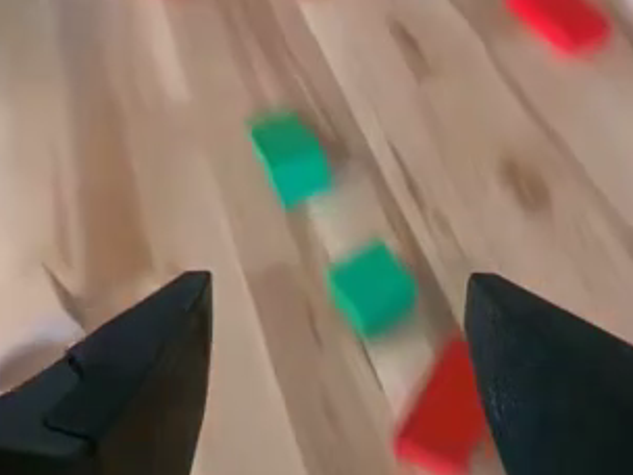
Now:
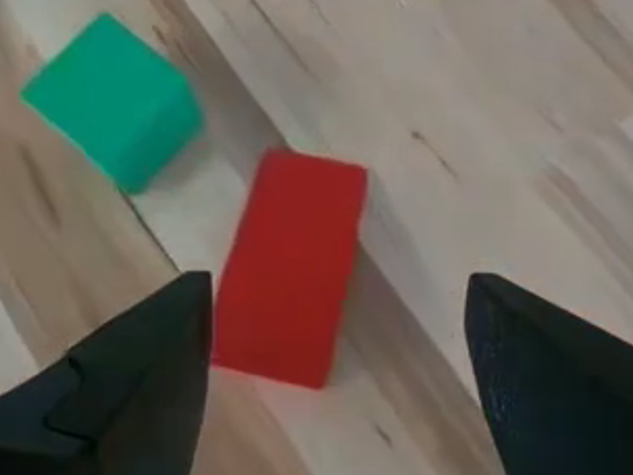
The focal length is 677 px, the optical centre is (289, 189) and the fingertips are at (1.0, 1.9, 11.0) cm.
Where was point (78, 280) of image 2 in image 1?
[325, 389]
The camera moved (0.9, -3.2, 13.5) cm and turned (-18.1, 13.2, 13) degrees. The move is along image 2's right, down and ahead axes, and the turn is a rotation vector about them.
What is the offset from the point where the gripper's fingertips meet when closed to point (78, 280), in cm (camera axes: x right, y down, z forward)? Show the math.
Same point in image 1: (325, 389)
Lens distortion: small
Without the rotation = (325, 389) rotated by (18.1, -13.2, -13) degrees = (189, 176)
Disparity in x = 189 − 78 = 111 px
Pixels from centre = 189 − 289 = -100 px
Depth = (focal length × move right − pixels from centre × move ahead) / disparity = (677 × 0.9 − (-100) × 13.5) / 111 = (609.3 − (-1350)) / 111 = 1959.3 / 111 = 17.7 cm
Right of the camera = (x − centre x) × depth / focal length = (78 − 289) × 17.7 / 677 = -5.5 cm
Down from the camera = (y − centre y) × depth / focal length = (280 − 189) × 17.7 / 677 = 2.4 cm
From the fingertips = (right, down, depth) − fingertips = (-5.5, 2.4, 17.7) − (1.0, 1.9, 11.0) = (-6.5, 0.5, 6.7) cm
Between the fingers? no
